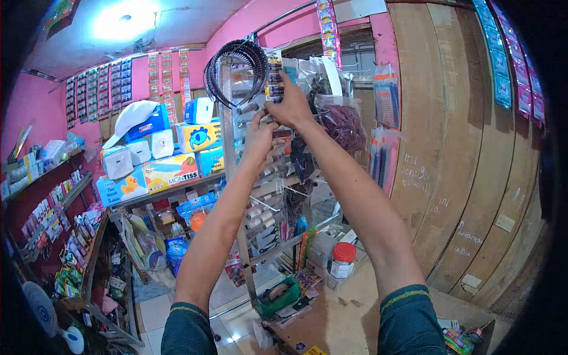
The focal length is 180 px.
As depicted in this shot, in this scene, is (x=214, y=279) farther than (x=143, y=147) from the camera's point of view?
No

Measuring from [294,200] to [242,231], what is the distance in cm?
22.5

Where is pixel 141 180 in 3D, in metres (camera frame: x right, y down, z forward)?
(-0.441, 0.012, 0.474)

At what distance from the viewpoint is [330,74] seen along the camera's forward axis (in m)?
0.410

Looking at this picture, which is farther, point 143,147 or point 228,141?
point 143,147

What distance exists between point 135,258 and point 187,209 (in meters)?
0.335

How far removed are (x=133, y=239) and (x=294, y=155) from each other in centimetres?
69.3

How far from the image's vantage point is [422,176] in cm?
59.0

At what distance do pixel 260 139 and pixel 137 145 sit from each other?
1.603 ft

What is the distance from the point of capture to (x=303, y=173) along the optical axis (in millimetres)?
576

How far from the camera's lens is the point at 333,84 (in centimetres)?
41.6

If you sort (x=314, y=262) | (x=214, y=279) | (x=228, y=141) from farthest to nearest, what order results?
(x=314, y=262) → (x=228, y=141) → (x=214, y=279)

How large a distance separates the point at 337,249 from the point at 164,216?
0.845 metres

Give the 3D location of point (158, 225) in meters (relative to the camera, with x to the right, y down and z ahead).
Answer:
(-0.667, 0.271, 0.843)

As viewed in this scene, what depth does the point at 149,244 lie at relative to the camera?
0.566m

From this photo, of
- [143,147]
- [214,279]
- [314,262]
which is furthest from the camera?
[314,262]

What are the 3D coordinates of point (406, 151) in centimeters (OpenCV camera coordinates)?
(54.6, -11.0, 61.6)

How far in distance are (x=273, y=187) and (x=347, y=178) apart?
1.068ft

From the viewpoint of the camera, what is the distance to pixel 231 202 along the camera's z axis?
0.971 feet

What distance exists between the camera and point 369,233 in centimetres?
22.1

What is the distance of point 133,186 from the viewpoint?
45.6 cm

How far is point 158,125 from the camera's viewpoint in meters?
0.548

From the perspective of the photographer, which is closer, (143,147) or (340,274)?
(143,147)
